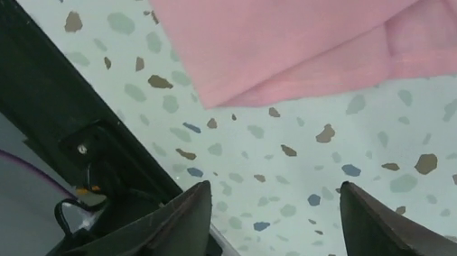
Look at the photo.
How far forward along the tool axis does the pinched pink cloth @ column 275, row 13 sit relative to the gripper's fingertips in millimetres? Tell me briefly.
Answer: Roughly 127 mm.
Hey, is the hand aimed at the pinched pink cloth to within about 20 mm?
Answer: Yes.
